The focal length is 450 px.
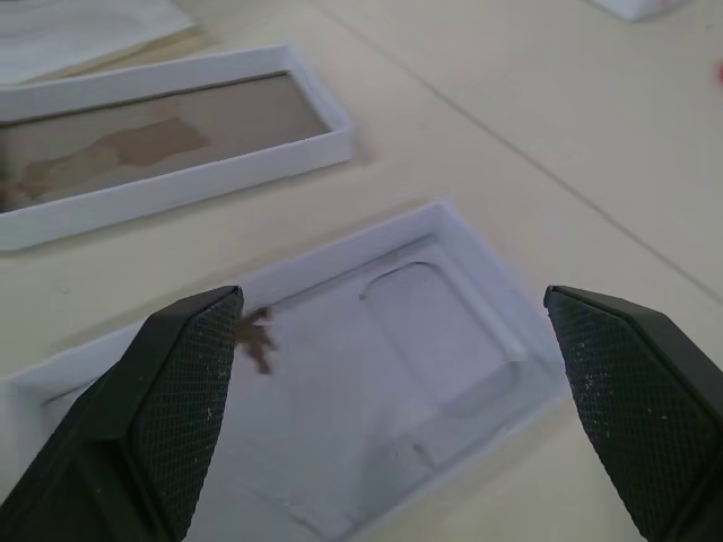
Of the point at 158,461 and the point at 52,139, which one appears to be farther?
the point at 52,139

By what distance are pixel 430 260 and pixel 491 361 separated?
0.057m

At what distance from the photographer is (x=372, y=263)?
0.708 ft

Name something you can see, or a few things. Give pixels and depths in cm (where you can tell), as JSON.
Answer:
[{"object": "lid", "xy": [339, 383]}, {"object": "box", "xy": [170, 146], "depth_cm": 25.1}]

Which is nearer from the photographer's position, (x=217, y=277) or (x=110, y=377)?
(x=110, y=377)

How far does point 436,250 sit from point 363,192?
53 millimetres

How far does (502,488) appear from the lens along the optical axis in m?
0.157

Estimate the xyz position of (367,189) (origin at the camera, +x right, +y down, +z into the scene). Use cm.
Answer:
(0.7, -4.5, 24.6)

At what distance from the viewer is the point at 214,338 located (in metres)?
0.085

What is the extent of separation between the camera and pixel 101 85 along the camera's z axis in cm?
25.9

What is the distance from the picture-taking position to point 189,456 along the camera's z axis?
70mm

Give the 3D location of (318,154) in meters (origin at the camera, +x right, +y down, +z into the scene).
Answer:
(-0.021, -0.065, 0.247)

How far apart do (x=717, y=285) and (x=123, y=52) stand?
1.280 feet

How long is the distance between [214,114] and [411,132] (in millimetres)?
122

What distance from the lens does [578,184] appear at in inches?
10.39

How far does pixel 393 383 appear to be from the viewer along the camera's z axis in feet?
0.595

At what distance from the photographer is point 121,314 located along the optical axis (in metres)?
0.189

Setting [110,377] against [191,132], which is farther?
[191,132]
